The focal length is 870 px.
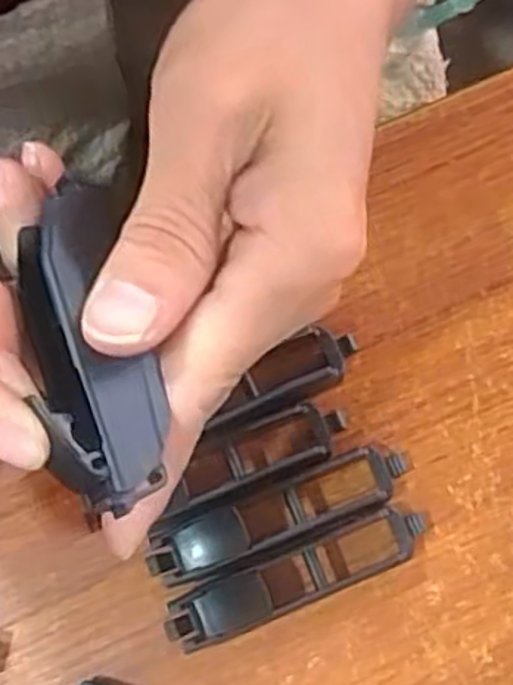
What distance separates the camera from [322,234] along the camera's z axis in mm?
175

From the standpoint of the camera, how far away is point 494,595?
0.246m

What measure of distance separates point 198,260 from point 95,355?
2.8 centimetres

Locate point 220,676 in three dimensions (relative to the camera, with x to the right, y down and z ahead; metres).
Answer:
(-0.010, 0.096, 0.246)

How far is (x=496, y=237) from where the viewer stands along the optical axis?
0.892ft

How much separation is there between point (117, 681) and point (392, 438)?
0.106 meters

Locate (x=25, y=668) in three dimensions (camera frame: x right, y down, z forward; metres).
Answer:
(-0.066, 0.094, 0.250)

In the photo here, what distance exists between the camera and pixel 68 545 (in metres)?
0.258

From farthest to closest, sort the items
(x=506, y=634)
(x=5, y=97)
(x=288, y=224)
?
1. (x=5, y=97)
2. (x=506, y=634)
3. (x=288, y=224)

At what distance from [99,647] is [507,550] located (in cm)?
12.2

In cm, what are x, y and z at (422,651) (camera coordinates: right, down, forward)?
(4.8, 9.0, 24.4)

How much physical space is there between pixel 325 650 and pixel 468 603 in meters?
0.044

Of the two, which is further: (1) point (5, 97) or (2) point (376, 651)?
(1) point (5, 97)

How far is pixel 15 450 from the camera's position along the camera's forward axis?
164 millimetres

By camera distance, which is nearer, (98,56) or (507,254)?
(507,254)

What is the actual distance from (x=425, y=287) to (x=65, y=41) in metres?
0.185

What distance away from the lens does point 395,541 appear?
0.251 meters

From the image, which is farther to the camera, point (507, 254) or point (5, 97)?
point (5, 97)

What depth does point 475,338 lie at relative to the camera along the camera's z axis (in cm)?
26.5

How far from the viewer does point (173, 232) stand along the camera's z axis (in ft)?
0.579

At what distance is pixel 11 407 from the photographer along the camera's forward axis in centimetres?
16.4

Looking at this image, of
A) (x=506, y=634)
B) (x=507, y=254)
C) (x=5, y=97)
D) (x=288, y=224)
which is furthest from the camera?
(x=5, y=97)

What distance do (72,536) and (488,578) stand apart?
0.123 metres
